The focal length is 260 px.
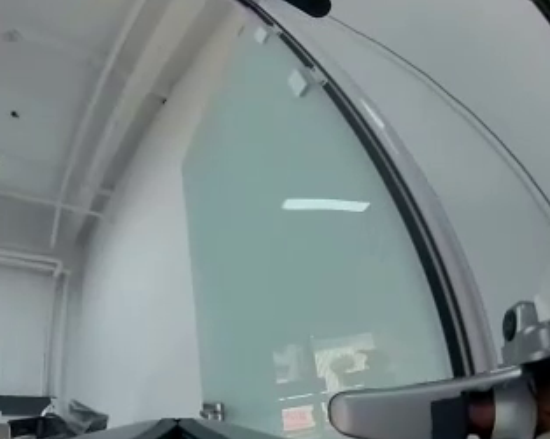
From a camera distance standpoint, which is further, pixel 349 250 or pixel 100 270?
pixel 100 270

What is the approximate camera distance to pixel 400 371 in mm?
389

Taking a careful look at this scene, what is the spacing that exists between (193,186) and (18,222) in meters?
3.433

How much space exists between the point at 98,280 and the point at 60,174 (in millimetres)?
1497

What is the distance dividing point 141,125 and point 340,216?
2.646 metres

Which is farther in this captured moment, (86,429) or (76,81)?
(76,81)

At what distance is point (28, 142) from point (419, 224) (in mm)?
3473

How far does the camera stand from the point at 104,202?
3087 millimetres

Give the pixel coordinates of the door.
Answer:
[316,303]

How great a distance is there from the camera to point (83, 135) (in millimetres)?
2225

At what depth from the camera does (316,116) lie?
667 mm

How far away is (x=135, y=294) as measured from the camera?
5.568 ft

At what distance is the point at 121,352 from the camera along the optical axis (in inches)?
62.93

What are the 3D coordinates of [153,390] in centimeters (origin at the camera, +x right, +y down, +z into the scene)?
(-66.1, 99.7, 120.4)

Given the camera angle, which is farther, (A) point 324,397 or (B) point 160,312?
(B) point 160,312

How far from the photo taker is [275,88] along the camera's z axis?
81.0 cm

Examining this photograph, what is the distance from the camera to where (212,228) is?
3.584ft

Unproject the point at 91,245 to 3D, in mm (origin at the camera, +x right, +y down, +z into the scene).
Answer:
(-2550, 263, 3150)
